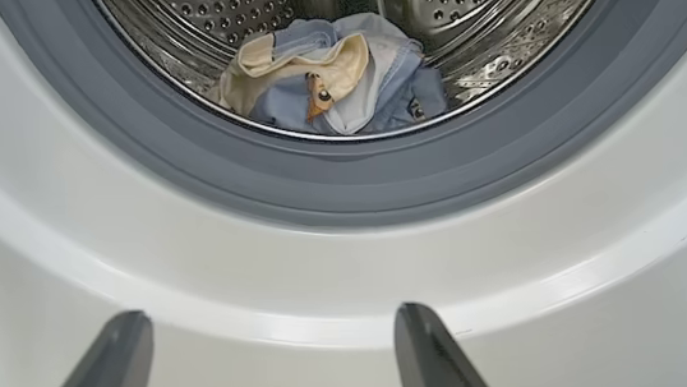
For this image, is point x=47, y=240 less than 40 centimetres away from the camera? Write 1 for yes and 0 for no.
1
delta depth point x=193, y=225 vs point x=28, y=22? Answer in a sentence.
Point x=193, y=225 sits deeper in the scene than point x=28, y=22, by 6.7 centimetres.
Looking at this photo, is point x=250, y=386 farther from the camera than point x=519, y=178? Write 1 for yes and 0 for no.
1
